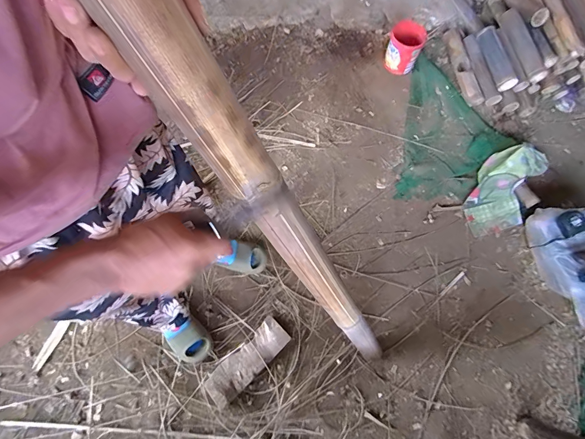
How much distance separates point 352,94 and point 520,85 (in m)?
0.678

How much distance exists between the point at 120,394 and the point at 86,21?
114.0cm

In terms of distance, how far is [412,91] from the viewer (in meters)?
1.430

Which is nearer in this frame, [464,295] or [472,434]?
[472,434]

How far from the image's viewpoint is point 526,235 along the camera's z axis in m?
1.181

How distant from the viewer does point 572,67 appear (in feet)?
4.385

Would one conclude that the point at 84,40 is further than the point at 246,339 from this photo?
No

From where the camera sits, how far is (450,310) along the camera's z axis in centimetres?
113.3

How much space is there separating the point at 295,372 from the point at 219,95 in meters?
0.987

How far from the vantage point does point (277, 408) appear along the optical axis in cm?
104.0

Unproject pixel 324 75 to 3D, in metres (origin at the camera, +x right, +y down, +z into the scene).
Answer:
(0.143, -0.628, 1.468)

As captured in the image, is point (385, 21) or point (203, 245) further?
point (385, 21)

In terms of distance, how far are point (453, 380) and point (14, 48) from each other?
1.256 metres

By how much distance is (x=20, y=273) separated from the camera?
28.5 cm

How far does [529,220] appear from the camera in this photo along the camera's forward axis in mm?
1179

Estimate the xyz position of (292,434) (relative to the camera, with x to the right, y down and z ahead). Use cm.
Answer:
(0.3, 65.0, 101.8)

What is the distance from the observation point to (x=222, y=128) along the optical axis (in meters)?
0.301

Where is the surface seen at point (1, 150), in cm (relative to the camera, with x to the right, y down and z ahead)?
(-29.4, -7.0, 35.4)

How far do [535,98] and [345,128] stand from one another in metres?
0.859

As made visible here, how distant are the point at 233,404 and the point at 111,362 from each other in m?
0.414

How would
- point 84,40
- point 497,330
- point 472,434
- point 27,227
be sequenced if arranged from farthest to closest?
1. point 497,330
2. point 472,434
3. point 27,227
4. point 84,40

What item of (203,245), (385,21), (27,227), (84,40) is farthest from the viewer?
(385,21)

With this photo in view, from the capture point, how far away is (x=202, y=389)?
1.047 meters
